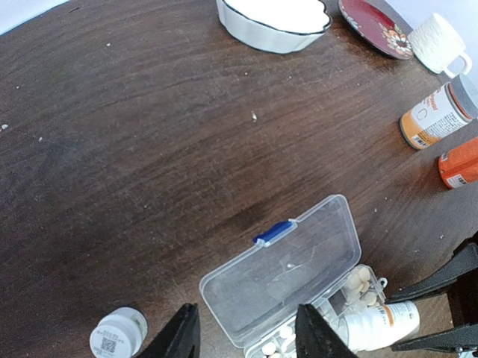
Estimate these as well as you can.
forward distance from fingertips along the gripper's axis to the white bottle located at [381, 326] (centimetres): 2
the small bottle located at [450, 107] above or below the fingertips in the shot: above
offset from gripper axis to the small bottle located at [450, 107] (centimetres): right by 22 / up by 8
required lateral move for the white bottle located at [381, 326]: right
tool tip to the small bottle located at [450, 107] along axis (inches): 6
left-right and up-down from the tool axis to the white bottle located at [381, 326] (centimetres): right by 9 / down by 5
